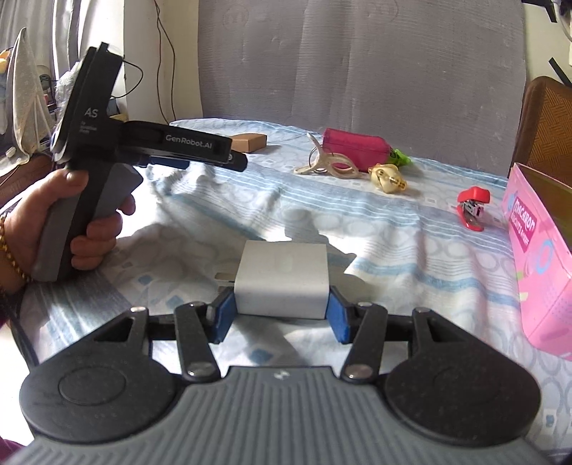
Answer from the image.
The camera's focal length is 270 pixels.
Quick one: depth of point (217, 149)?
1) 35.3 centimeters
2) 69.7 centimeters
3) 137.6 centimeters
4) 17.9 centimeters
4)
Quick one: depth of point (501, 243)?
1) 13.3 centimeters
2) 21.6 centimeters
2)
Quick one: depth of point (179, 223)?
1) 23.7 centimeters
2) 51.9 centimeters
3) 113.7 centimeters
1)
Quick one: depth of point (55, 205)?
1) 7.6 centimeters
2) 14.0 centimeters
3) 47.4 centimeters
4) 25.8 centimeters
2)
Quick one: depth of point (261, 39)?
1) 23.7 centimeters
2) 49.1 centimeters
2)
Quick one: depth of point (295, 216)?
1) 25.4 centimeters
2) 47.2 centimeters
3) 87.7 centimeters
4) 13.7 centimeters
1)
